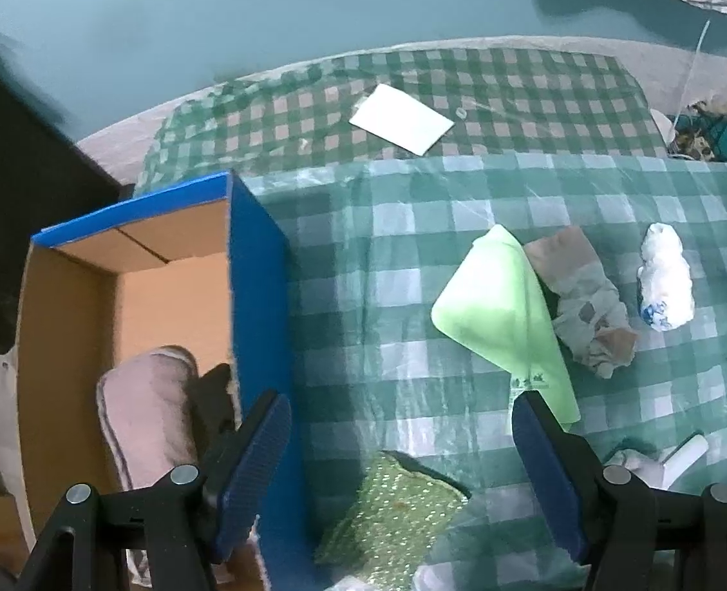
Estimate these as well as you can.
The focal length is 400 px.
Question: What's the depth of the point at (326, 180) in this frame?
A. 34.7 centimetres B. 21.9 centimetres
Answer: A

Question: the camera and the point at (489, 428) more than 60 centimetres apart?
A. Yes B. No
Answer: B

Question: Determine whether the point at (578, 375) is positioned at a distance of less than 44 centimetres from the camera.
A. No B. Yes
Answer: B

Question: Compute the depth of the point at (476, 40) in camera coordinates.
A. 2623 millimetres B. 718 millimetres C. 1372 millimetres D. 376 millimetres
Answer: B

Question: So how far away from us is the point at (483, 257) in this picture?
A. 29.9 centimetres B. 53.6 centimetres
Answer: A

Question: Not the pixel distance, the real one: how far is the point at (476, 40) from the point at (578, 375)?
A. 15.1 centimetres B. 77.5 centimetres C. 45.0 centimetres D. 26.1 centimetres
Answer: B

